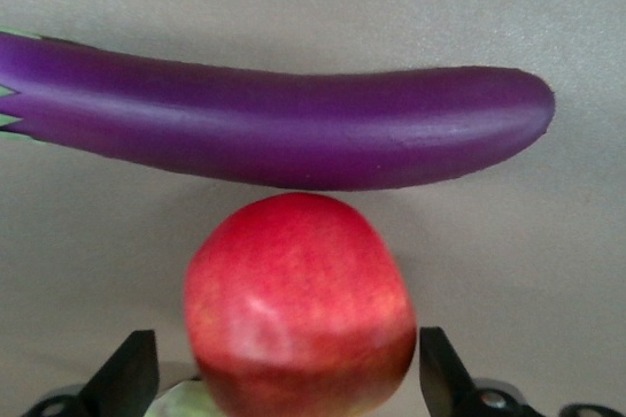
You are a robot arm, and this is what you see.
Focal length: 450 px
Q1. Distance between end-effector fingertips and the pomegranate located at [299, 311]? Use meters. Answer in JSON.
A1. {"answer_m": 0.045}

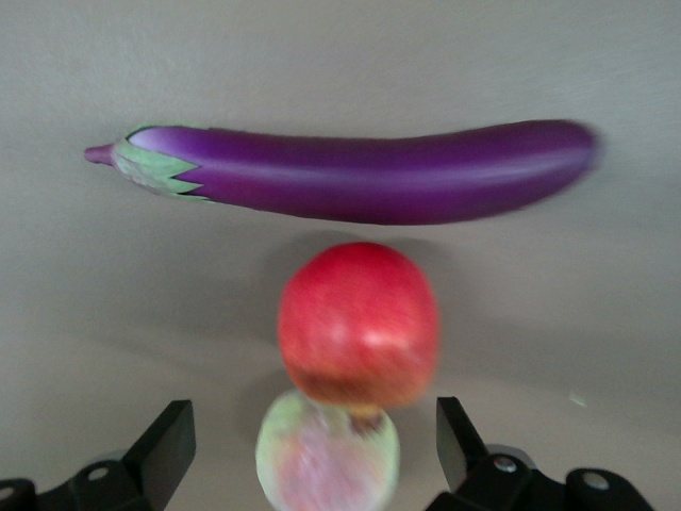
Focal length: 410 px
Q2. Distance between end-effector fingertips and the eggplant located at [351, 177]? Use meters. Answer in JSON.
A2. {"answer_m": 0.102}

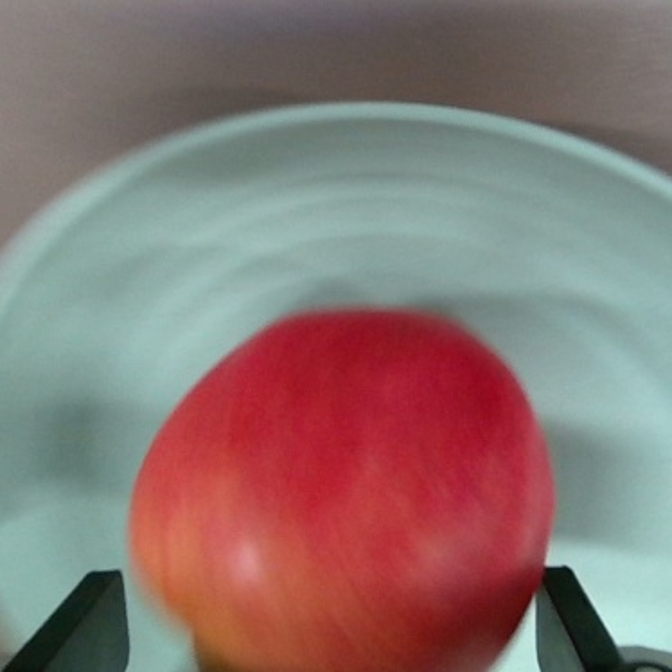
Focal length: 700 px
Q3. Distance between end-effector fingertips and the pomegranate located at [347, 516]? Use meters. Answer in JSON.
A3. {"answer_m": 0.052}

